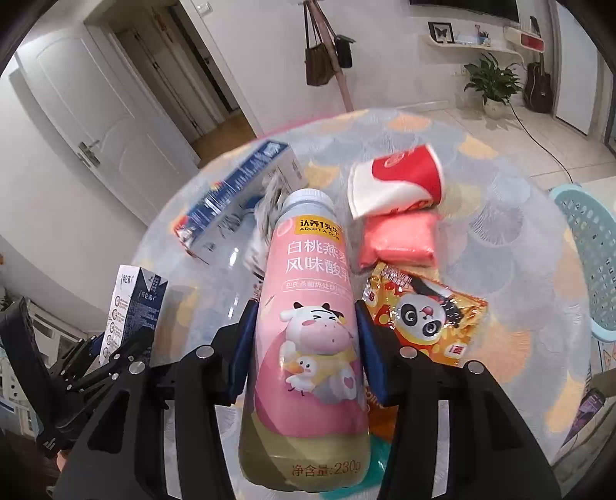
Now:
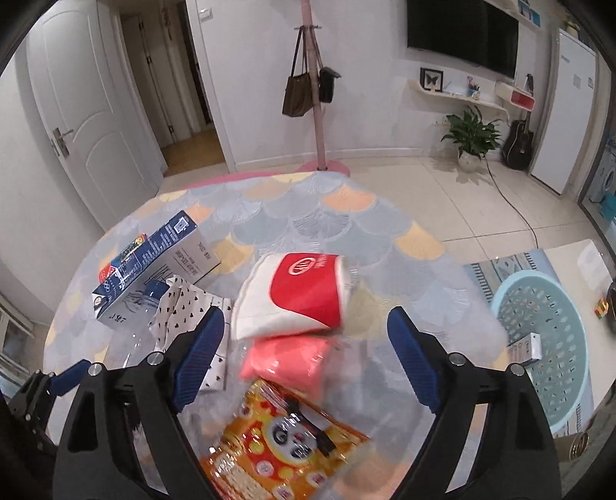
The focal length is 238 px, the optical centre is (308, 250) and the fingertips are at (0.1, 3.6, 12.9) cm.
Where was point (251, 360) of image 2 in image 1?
[370, 242]
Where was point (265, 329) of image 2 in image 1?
[382, 202]
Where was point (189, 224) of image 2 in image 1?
[280, 146]
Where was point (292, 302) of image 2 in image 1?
[400, 178]
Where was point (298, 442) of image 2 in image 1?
[428, 317]
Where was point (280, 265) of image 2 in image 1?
[373, 164]
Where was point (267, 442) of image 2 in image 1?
[398, 328]
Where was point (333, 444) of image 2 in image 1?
[460, 311]
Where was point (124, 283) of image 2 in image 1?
[218, 209]
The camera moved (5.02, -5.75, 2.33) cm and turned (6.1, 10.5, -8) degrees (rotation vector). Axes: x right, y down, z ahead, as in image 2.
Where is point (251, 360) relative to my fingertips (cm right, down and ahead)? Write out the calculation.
Same point in image 1: (370, 242)
Lens distortion: too large to triangulate
Depth ≈ 14.6 cm
Right of the camera ≈ -3.8 cm
Down from the camera ≈ 7.5 cm
Offset = (right, down, depth) − fingertips = (-3.8, 7.5, 14.6) − (0.1, 3.6, 12.9) = (-3.9, 3.9, 1.7) cm
Between the fingers? no
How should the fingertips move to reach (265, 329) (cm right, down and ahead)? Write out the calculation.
Same point in image 1: (382, 202)
Lens distortion: small
Corrected for the turn = (382, 202) rotated by (-6.1, -10.5, 8) degrees = (340, 236)
Shift in y = 236 − 329 = -93 px
Pixels from centre = 236 − 250 = -14 px
Depth = (focal length × move down − pixels from centre × move ahead) ÷ shift = (238 × (-5.75) − (-14) × 2.33) ÷ (-93) = (-1368.5 − (-32.62)) ÷ (-93) = -1335.88 ÷ (-93) = 14.4 cm
Right of the camera ≈ -2.7 cm
Down from the camera ≈ 5.0 cm
Offset = (right, down, depth) − fingertips = (-2.7, 5.0, 14.4) − (0.1, 3.6, 12.9) = (-2.8, 1.4, 1.5) cm
Between the fingers? maybe
